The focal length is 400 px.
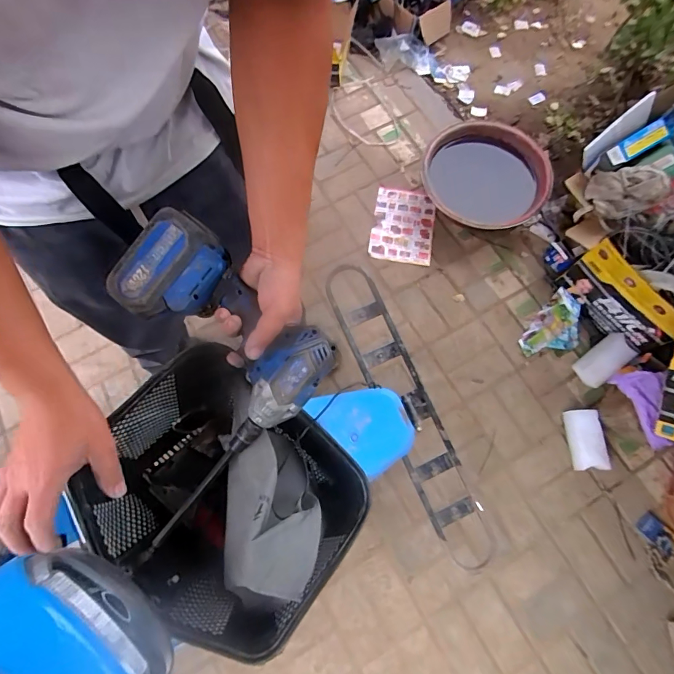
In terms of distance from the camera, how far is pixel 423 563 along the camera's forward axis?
3.397 ft

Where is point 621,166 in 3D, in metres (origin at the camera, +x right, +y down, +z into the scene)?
(0.772, -0.462, 1.093)

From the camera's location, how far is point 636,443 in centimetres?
104.1

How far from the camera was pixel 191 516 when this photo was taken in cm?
50.8

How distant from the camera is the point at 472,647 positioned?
3.215 ft

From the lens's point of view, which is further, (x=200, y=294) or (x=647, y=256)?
(x=647, y=256)

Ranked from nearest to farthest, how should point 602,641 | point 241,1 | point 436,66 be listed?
point 241,1 → point 602,641 → point 436,66

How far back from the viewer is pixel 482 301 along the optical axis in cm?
126.3

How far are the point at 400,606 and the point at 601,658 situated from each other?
48.9cm

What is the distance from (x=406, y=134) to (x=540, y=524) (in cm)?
131.7

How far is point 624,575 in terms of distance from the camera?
101.2 cm

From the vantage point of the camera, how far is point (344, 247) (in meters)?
1.353

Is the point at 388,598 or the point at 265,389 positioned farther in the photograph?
the point at 388,598

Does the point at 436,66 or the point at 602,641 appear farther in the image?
the point at 436,66

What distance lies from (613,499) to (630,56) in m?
1.475

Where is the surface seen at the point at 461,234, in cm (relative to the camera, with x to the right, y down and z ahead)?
(40.4, -33.2, 130.5)

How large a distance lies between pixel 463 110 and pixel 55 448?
1.660m

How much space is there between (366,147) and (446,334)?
76.3 cm

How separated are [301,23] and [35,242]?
40.6cm

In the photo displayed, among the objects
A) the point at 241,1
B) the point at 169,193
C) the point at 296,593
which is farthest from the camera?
the point at 169,193

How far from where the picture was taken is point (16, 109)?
302 mm

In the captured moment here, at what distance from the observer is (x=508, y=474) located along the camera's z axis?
1.095 metres

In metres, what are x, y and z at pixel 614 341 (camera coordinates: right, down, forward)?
(0.785, 0.013, 1.138)
